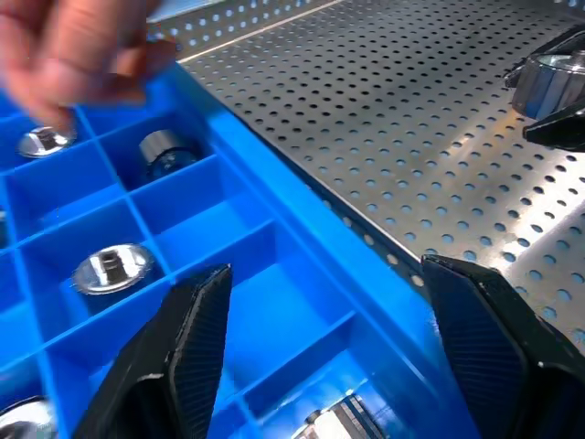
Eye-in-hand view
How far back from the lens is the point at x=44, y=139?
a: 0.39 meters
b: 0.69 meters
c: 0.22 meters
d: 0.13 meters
c
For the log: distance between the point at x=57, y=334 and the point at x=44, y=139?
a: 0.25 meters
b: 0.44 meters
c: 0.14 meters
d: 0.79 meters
c
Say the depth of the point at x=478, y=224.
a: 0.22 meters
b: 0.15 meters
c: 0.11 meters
a
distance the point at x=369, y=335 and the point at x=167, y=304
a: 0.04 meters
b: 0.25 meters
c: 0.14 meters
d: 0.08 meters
d
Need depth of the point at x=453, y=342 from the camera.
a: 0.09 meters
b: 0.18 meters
a
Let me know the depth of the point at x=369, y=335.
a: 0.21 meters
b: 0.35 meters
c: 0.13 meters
c
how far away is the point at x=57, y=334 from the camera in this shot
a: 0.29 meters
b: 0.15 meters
b
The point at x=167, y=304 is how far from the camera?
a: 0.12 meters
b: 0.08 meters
b
